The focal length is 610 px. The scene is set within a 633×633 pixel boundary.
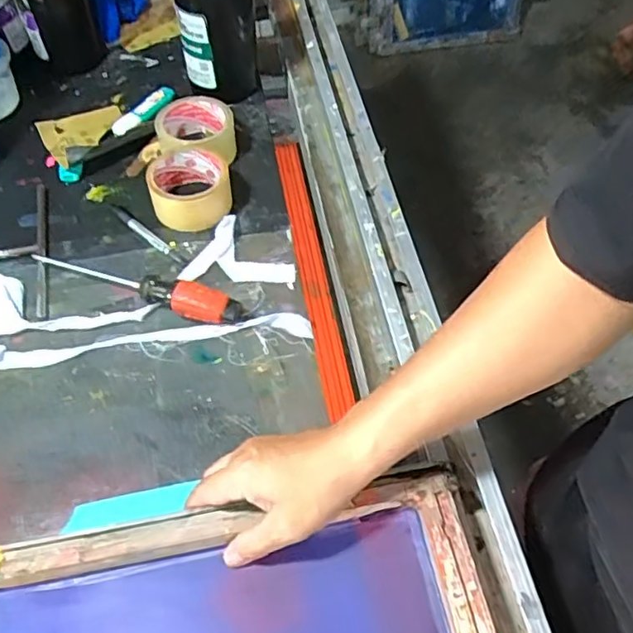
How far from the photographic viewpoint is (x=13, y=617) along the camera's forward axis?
43.8cm

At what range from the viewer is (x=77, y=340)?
590 millimetres

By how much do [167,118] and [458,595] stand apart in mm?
596

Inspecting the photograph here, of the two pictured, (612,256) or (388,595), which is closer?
(612,256)

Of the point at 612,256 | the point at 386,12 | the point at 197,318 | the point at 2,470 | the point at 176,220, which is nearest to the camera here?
the point at 612,256

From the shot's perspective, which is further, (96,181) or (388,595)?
(96,181)

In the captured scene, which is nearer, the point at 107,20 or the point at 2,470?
the point at 2,470

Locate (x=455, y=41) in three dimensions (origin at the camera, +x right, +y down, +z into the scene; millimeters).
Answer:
(558, -1106, 2519)

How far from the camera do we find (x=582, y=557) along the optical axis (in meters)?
0.478

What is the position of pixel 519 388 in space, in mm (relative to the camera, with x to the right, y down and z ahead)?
(138, 50, 424)

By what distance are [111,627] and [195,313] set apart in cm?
28.6

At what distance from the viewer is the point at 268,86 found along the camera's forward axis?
1265 mm

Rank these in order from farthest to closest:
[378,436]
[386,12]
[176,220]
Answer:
[386,12] > [176,220] > [378,436]

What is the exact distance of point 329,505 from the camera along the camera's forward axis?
425mm

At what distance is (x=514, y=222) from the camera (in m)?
1.867

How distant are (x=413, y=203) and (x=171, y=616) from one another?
1.590m

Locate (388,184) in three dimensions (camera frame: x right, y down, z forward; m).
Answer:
(0.080, -0.146, 0.686)

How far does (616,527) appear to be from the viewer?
385 millimetres

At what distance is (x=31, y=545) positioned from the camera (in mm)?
449

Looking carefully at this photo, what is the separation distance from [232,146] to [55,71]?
0.282m

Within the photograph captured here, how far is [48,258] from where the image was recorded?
0.638 metres

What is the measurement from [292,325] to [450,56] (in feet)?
7.455

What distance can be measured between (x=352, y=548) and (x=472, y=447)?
5.13 inches
